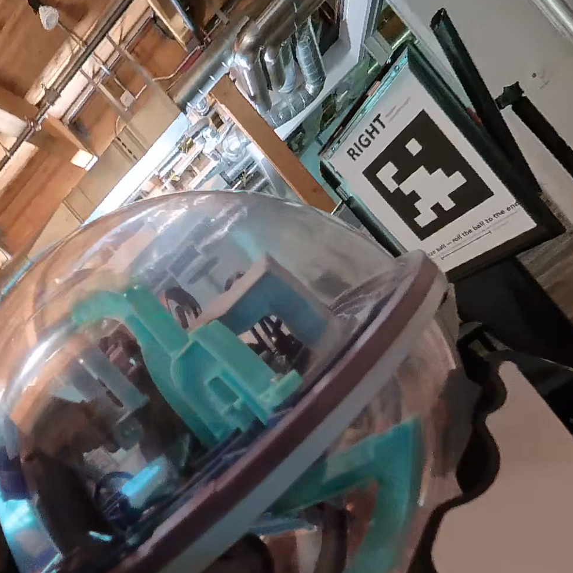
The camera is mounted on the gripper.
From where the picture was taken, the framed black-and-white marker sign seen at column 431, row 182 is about 78.6 centimeters away.
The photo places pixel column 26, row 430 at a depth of 9.9 centimeters.
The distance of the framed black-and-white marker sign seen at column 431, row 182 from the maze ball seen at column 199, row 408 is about 74.4 centimeters.
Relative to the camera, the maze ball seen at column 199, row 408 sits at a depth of 9.6 centimeters.
